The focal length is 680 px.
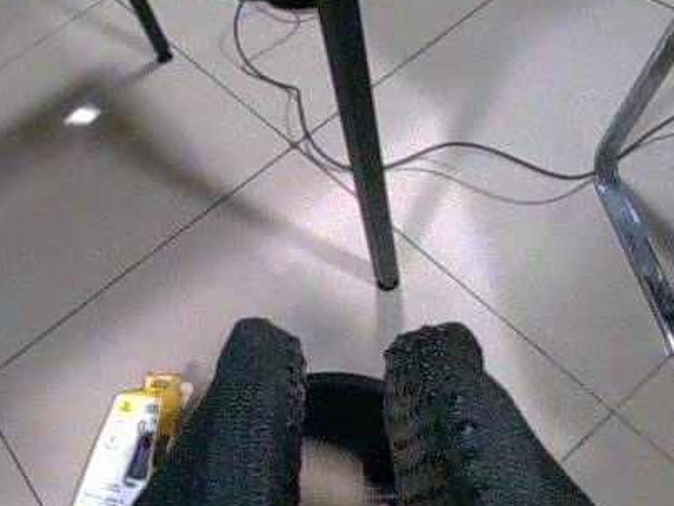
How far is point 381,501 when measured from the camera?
630mm

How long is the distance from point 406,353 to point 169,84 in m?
1.070

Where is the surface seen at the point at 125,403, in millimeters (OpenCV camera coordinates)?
(-259, 186, 810)

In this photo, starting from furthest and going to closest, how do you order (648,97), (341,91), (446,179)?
(446,179) > (648,97) > (341,91)

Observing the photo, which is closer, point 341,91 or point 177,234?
point 341,91

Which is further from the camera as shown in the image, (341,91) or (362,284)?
(362,284)

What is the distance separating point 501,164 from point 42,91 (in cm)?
75.6

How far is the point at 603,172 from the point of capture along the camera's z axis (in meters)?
0.883

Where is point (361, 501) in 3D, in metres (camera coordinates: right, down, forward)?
(0.024, 0.237, 0.632)

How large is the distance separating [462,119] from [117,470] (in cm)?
65.0

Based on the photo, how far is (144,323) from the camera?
872mm

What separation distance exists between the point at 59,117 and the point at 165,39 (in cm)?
22.0

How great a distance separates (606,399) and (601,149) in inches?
12.13

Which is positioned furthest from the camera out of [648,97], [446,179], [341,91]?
[446,179]

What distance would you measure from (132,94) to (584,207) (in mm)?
704

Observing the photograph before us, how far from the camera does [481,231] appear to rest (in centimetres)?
87.9

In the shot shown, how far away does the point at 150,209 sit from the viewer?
3.188ft

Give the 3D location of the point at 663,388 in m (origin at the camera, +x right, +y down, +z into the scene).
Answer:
(0.358, 0.149, 0.750)

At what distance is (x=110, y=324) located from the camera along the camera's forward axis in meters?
0.879

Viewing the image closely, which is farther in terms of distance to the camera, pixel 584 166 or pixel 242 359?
pixel 584 166

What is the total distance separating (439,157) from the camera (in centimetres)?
94.4

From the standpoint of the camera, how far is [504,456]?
0.218 ft

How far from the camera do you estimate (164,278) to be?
2.967 feet
